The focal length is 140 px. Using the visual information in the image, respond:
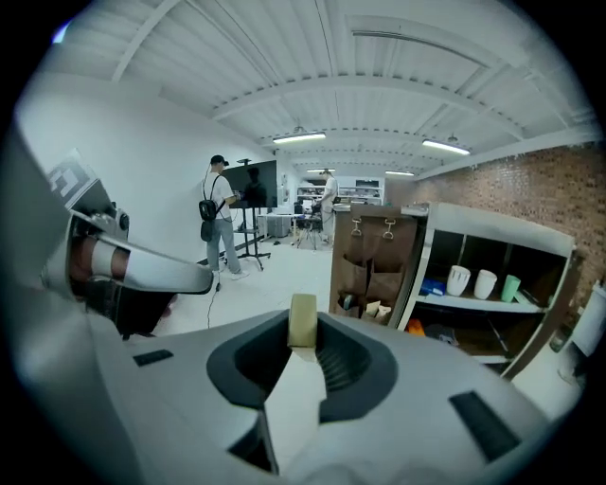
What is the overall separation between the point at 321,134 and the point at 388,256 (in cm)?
289.7

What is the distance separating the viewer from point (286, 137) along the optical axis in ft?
8.566

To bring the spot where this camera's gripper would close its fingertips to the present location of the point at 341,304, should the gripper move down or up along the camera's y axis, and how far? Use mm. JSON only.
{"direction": "down", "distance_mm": 192}

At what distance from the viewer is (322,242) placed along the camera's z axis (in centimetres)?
371.2

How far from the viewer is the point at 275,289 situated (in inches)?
69.18

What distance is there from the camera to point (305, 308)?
0.312 ft

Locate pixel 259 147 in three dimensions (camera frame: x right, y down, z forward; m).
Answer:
(-1.230, -2.593, 3.444)

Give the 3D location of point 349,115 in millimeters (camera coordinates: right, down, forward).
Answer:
(865, -2403, 2134)

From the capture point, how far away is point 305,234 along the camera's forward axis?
399.7 cm

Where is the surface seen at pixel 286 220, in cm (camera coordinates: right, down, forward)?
(-52.7, -60.9, 412.7)

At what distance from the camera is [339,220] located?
1.667 feet

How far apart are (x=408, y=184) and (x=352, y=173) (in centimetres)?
192.5

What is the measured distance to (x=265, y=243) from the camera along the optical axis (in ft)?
11.977

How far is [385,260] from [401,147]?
4284 millimetres

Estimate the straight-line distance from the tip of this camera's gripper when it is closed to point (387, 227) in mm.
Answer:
406

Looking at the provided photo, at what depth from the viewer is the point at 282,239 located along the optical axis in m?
4.034

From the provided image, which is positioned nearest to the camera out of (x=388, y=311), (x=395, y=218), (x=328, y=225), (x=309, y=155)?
(x=395, y=218)

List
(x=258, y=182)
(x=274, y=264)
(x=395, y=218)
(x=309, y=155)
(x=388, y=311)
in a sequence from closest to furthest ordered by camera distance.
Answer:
(x=395, y=218), (x=388, y=311), (x=258, y=182), (x=274, y=264), (x=309, y=155)

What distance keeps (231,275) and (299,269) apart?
3.567 ft

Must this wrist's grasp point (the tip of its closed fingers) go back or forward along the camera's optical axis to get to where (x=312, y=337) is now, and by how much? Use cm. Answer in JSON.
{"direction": "back", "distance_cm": 2.2}

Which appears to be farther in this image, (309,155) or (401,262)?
(309,155)

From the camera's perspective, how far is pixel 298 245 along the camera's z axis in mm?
3494

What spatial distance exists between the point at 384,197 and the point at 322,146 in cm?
255.3

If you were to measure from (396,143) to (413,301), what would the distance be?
4.165 metres

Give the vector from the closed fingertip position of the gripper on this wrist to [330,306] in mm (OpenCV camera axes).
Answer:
(129, 248, 511)

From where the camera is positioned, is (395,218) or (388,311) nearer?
(395,218)
